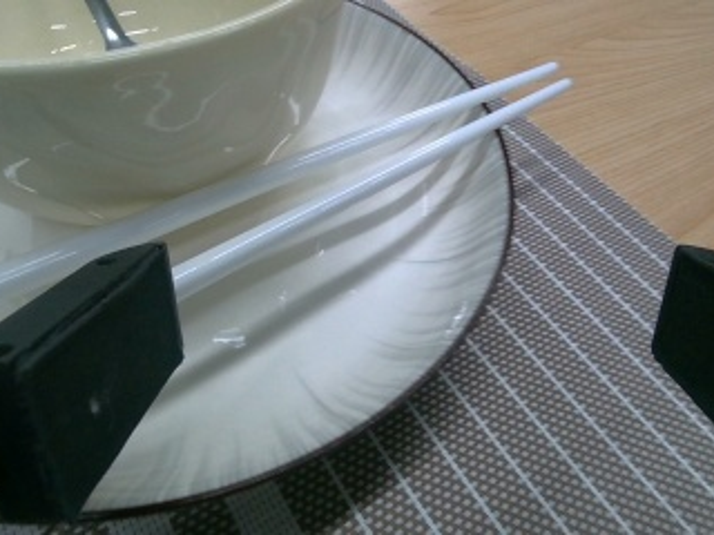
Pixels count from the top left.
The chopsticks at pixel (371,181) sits 16.0 cm from the camera.
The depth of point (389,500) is 11.2 cm.
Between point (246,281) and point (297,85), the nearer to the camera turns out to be point (297,85).
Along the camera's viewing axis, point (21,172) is 9.8 cm out.
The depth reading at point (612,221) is 16.7 cm.
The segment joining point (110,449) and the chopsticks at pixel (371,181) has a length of 11.3 cm.
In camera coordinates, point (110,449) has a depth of 6.8 cm.
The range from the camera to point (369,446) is 11.9 cm.
